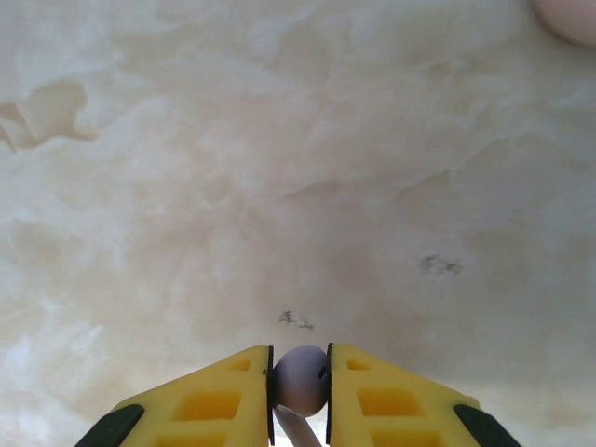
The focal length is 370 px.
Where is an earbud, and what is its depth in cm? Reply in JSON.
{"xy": [301, 372], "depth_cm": 8.7}
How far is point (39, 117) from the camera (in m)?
0.15
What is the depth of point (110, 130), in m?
0.14
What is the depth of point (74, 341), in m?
0.14
